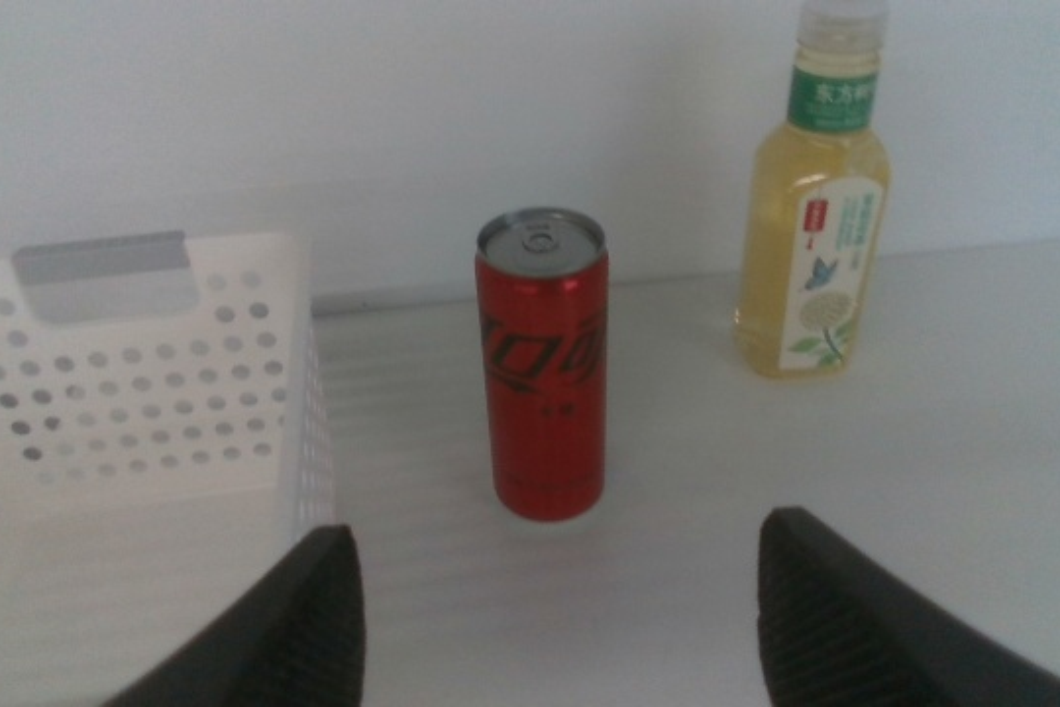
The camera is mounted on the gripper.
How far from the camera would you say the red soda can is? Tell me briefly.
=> It's roughly 14.1 inches from the lens.
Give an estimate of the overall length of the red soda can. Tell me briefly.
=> Roughly 5.7 inches.
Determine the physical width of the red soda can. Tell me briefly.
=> 2.0 inches, roughly.
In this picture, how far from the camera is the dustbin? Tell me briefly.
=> Close to 16.2 inches.
